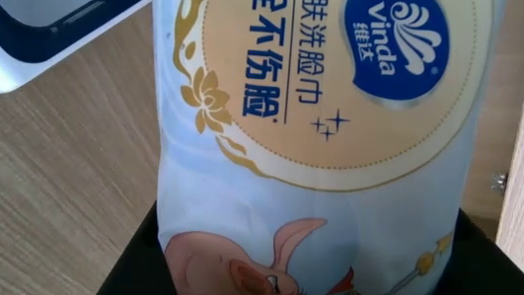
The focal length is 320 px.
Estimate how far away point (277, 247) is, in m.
0.07
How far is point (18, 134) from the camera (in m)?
0.19
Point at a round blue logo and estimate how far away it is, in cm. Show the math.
Location: (396, 22)
Edge pixels: (350, 44), (449, 44)
Size in pixels = 449 - 350 = 99 px
Physical size: about 2.0 cm
Distance from the camera = focal length * physical size / size in pixels = 320 * 2.0 / 99 = 6.5 cm
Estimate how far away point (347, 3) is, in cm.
6.0
